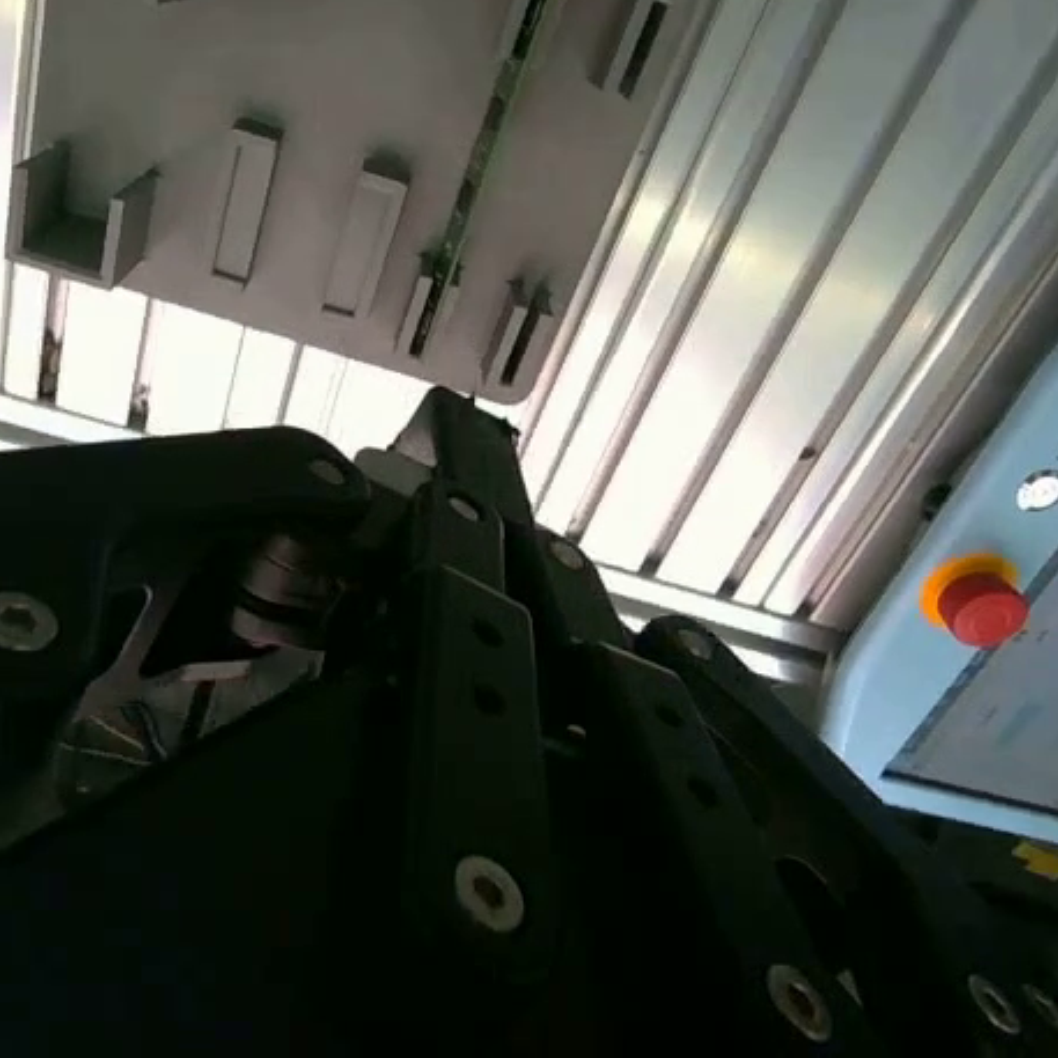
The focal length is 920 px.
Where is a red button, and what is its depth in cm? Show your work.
Position in the image: (985, 607)
Edges: (962, 577), (1005, 640)
Size in pixels = √((1005 - 962)² + (640 - 577)²) = 76 px
True size ≈ 2.9 cm
Distance = focal length · true size / size in pixels = 920 · 2.9 / 76 = 35.1 cm
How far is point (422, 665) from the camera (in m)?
0.087
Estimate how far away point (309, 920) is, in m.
0.065
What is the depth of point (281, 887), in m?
0.067
